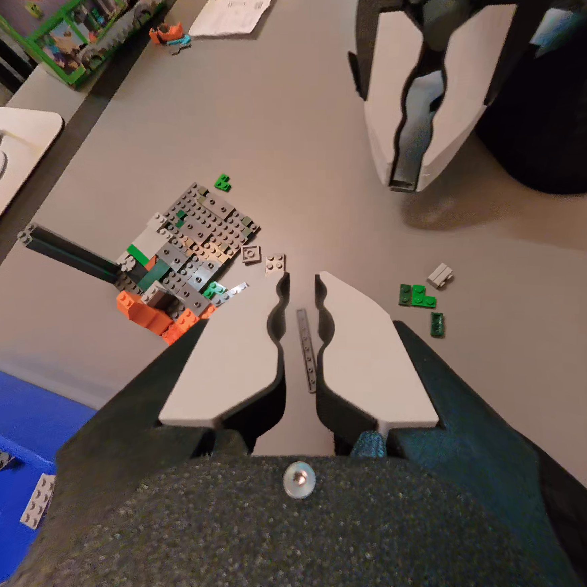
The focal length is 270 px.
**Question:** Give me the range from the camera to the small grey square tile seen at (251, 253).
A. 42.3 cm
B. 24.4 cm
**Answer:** B.

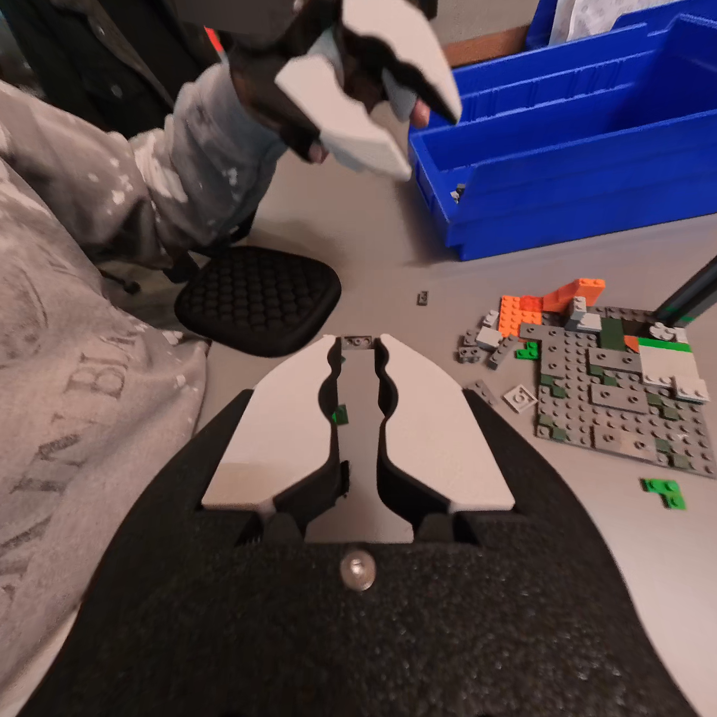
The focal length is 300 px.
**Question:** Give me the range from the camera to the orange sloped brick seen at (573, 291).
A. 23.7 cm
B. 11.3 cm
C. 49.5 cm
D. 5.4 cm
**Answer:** A.

